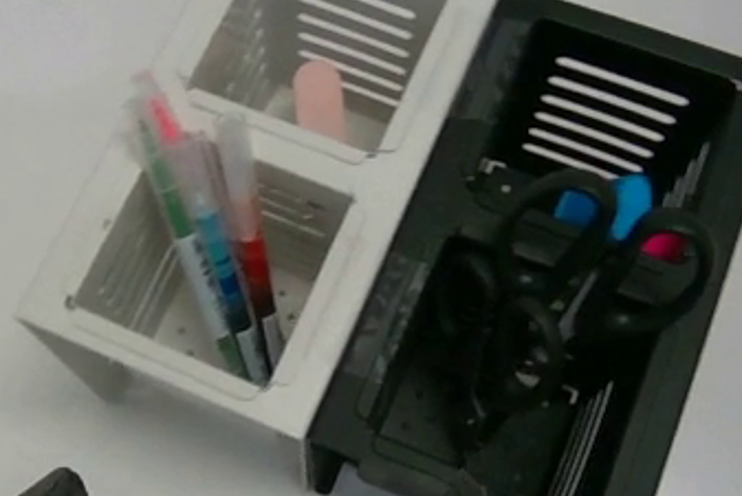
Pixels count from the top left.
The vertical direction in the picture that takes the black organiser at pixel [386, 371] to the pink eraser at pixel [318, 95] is up.
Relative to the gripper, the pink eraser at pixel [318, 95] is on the right.
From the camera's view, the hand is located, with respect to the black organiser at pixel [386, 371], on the left.
